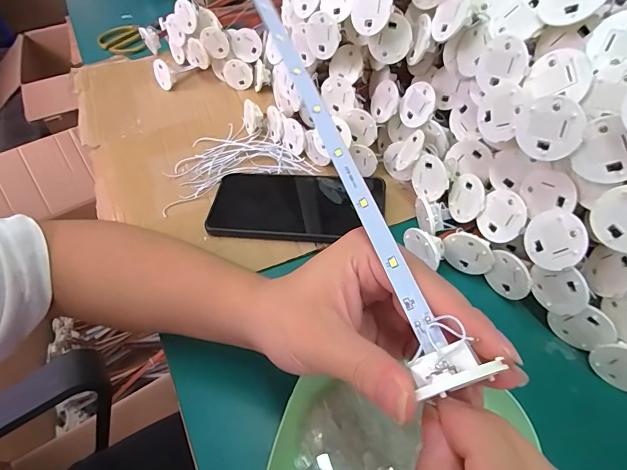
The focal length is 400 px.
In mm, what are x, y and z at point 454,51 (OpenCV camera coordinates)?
(114, -149, 328)

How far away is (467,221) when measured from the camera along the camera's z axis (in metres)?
0.323

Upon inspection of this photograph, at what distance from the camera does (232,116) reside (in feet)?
1.700

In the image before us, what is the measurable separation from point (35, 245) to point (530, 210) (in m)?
0.362

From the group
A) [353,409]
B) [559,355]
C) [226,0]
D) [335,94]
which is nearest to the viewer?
[353,409]

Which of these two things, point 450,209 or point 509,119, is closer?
point 509,119

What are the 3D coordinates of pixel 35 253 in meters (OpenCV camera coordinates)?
(-0.205, 0.014, 0.282)

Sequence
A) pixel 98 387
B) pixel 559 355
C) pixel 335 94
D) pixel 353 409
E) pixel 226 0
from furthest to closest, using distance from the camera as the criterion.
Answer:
1. pixel 226 0
2. pixel 98 387
3. pixel 335 94
4. pixel 559 355
5. pixel 353 409

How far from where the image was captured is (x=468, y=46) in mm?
317

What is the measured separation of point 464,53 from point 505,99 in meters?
0.072

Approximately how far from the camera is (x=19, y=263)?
10.64 inches

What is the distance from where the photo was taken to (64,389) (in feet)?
1.465

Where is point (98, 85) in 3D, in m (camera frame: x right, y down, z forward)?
(-0.305, -0.212, 0.545)

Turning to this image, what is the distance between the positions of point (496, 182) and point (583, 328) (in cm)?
11.5

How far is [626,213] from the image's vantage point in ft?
0.767

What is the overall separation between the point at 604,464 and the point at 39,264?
396mm

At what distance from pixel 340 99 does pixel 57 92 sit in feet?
5.116

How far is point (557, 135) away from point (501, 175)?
0.058 metres

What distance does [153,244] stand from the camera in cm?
29.1

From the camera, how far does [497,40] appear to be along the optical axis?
0.281 meters

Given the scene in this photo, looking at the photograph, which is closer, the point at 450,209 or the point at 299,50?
the point at 450,209

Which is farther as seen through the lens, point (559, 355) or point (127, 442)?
point (127, 442)

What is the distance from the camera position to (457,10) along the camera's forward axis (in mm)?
298
